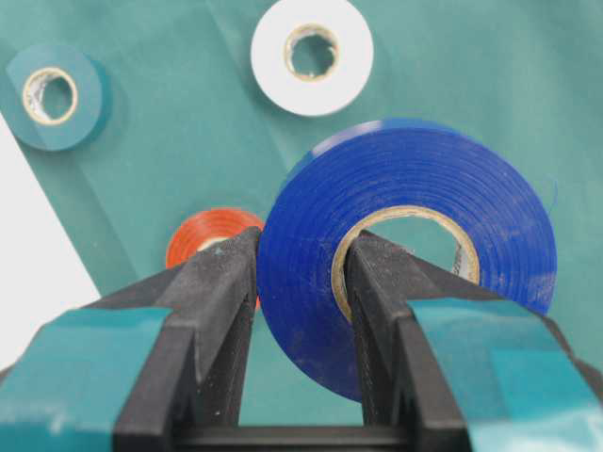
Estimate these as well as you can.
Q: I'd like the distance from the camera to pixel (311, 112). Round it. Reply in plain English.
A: In camera coordinates, pixel (311, 112) has a depth of 38 cm.
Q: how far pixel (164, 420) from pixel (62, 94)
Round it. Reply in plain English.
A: Pixel (62, 94) lies at a distance from pixel (164, 420) of about 38 cm.
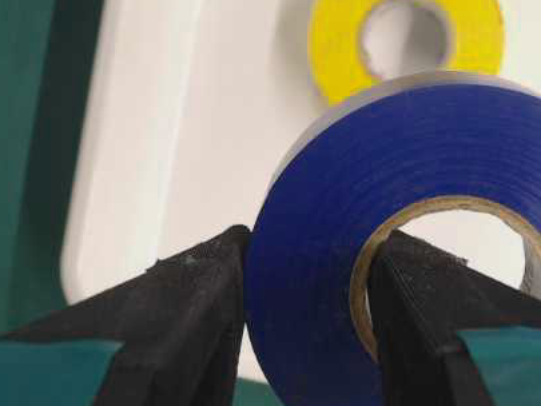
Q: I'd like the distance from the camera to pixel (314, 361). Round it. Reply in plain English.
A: In camera coordinates, pixel (314, 361) has a depth of 15 cm.
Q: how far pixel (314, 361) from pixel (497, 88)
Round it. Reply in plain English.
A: Pixel (497, 88) lies at a distance from pixel (314, 361) of about 6 cm.
